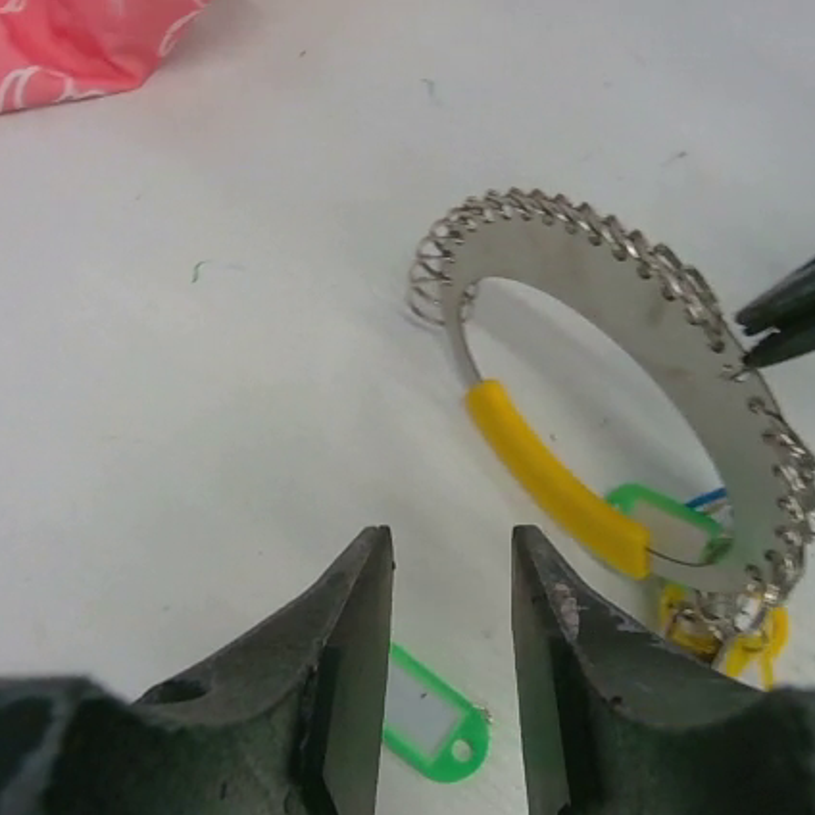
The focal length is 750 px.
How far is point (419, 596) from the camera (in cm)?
21.9
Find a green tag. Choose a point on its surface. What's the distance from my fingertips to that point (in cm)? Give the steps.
Where the fingertips would meet: pixel (449, 541), depth ~ 14.9 cm
Green tag: pixel (435, 729), depth ~ 20.2 cm
Forward = object depth - fingertip depth = 20.2 - 14.9 = 5.3 cm
Right of the fingertips ~ -0.5 cm
Down from the fingertips ~ 5.8 cm
Total distance = sqrt(forward**2 + right**2 + down**2) = sqrt(5.3**2 + (-0.5)**2 + 5.8**2) = 7.9 cm
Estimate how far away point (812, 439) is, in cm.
26.6
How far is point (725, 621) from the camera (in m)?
0.196
